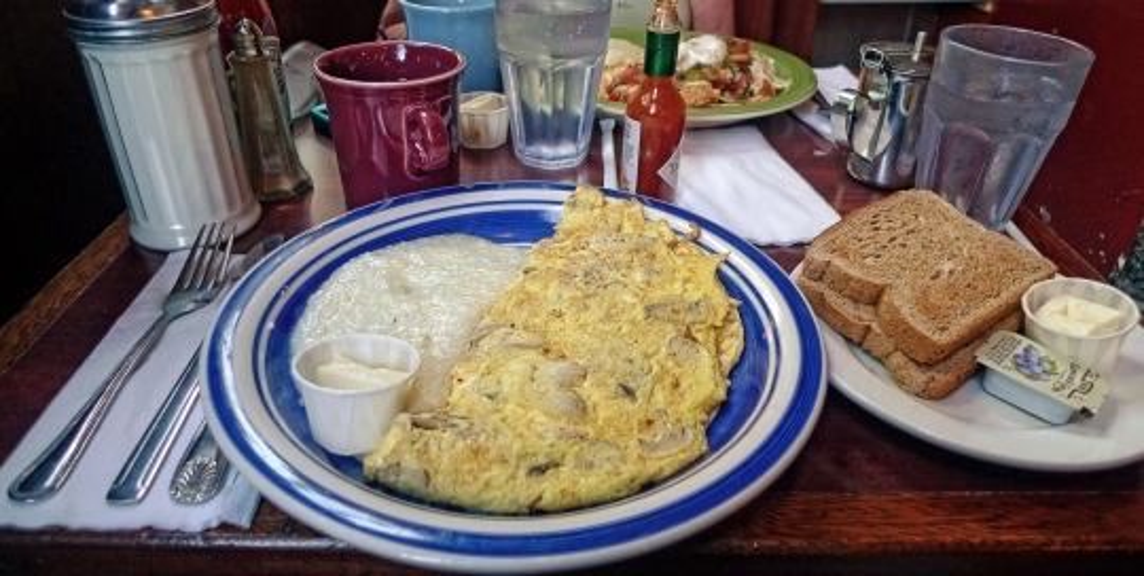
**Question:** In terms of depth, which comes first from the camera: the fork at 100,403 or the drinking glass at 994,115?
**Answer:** The fork

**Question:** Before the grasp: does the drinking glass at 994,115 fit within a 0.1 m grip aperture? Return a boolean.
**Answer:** True

